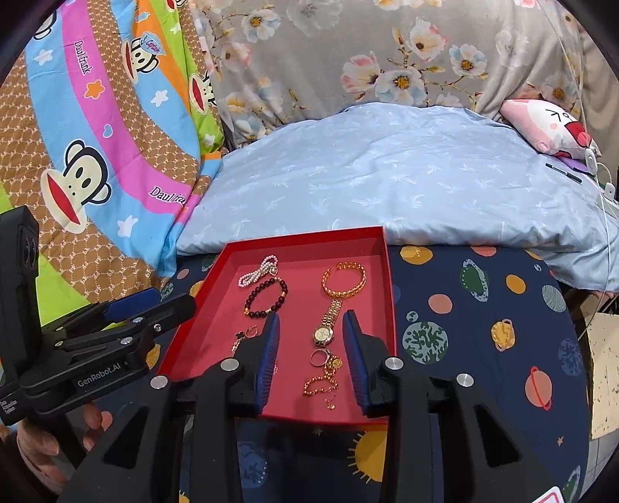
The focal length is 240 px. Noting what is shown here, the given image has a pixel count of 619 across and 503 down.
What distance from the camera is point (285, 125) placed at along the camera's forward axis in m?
0.999

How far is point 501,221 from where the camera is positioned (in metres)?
0.280

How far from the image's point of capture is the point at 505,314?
211 millimetres

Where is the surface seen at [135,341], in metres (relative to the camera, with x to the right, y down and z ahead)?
(-0.095, 0.044, 0.099)

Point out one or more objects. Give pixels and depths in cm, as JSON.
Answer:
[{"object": "gold watch", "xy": [323, 333], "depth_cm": 25.5}]

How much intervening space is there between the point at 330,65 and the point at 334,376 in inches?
41.44

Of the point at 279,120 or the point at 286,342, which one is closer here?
the point at 286,342

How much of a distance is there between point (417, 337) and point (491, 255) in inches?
7.27

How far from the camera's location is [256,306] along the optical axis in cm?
31.8

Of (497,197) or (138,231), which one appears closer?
(497,197)

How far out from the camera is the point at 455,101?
2.354ft

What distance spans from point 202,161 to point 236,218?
0.440 metres

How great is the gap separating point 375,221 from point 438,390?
0.980 ft

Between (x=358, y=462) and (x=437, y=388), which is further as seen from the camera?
(x=358, y=462)

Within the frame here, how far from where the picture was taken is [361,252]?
0.336 metres

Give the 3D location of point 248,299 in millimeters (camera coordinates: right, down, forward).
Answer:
(-87, 55, 325)

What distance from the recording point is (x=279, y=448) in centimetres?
17.1

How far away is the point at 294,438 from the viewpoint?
178mm
